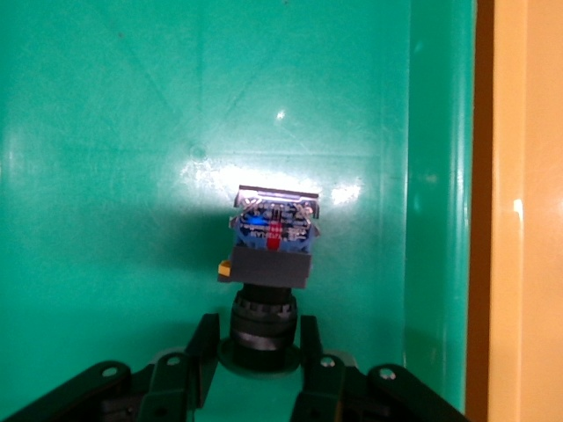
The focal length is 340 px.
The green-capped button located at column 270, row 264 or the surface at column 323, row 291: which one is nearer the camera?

green-capped button located at column 270, row 264

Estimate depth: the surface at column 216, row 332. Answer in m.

0.154

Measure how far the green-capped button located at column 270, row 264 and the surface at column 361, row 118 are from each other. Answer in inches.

3.6

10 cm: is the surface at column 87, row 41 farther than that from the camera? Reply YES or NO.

YES

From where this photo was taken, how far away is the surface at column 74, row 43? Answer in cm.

16.5

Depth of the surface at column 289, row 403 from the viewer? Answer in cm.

17.3

